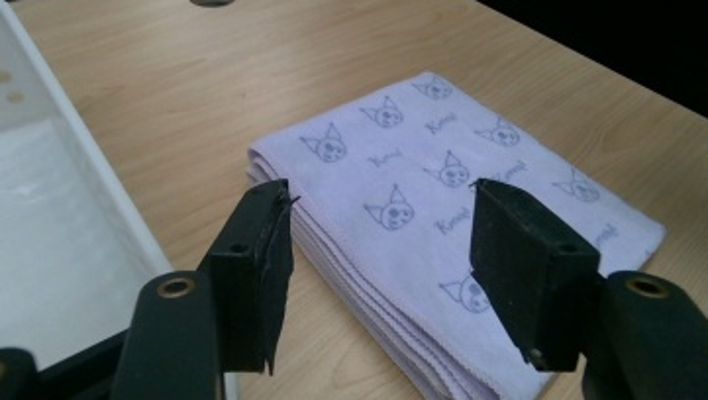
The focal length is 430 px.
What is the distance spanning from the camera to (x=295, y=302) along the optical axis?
0.227m

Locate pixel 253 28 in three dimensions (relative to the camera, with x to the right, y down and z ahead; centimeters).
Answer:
(-9.6, -16.5, 40.1)

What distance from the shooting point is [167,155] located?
28.5cm

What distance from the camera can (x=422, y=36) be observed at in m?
0.421

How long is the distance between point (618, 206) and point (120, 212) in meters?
0.266

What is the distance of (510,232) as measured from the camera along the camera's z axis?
8.5 cm

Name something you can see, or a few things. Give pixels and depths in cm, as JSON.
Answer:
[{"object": "folded towel", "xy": [452, 208], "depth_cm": 24.9}]

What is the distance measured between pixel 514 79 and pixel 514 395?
0.961 feet

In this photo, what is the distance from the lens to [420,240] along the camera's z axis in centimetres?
23.0

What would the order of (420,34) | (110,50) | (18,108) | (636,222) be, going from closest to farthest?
1. (636,222)
2. (18,108)
3. (110,50)
4. (420,34)

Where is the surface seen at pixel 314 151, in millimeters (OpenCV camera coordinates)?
(-24, -29, 256)

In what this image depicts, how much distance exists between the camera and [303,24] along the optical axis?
41.5 cm

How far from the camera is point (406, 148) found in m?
0.276

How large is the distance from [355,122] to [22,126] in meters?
0.232

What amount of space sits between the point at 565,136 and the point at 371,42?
19.2cm

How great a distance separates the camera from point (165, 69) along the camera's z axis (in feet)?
1.138

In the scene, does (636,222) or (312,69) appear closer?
(636,222)

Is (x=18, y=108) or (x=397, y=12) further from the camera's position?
(x=397, y=12)
